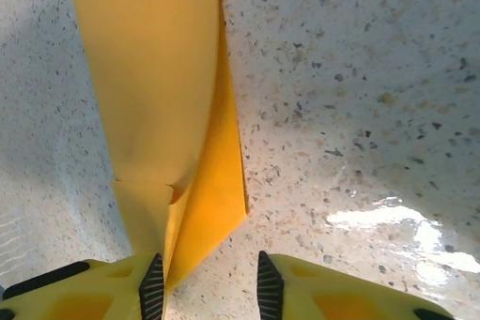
Question: How far does the paper @ <157, 92> sit from the gripper fingertips, in cm?
Answer: Approx. 9.1 centimetres.

